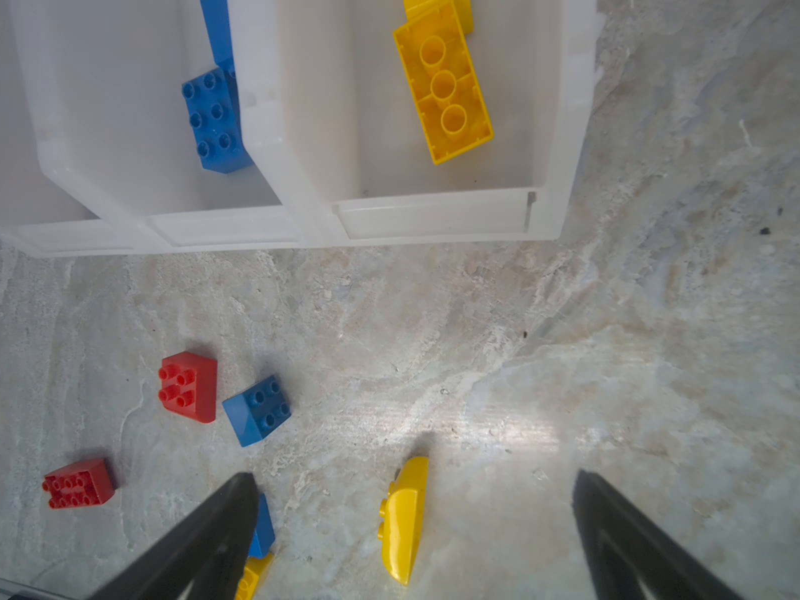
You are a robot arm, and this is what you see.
Which way does the yellow lego at 402,509 slide in the picture if it's pulled toward the blue brick at 259,409, right or left?

Left

Someone told to hand over the left one of the blue brick at 259,409 and the yellow lego at 402,509, as seen in this photo, gives the blue brick at 259,409. Was that wrong?

No

